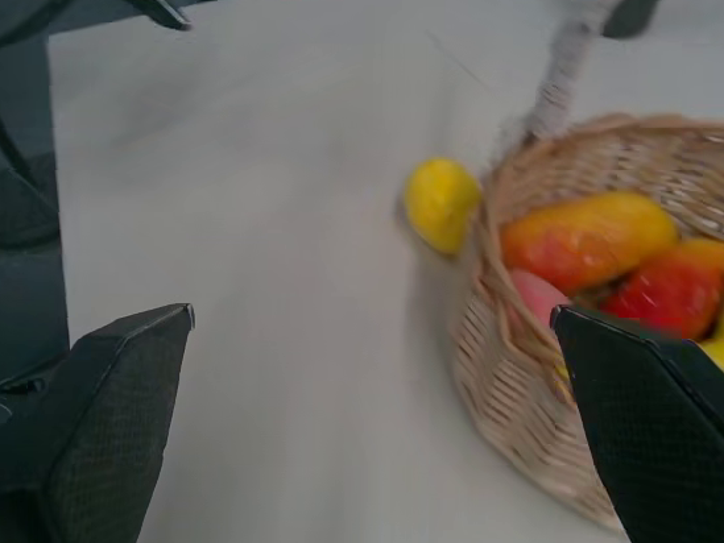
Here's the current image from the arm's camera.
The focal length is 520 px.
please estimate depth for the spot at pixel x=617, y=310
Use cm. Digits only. 28.3
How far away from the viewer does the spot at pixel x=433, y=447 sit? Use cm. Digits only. 28.3
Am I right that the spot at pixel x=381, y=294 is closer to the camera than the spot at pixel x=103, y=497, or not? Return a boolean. False
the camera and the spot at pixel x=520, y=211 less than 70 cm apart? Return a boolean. True
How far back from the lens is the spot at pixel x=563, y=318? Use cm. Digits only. 10.2
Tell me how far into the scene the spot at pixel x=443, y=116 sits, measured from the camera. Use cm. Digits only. 47.5
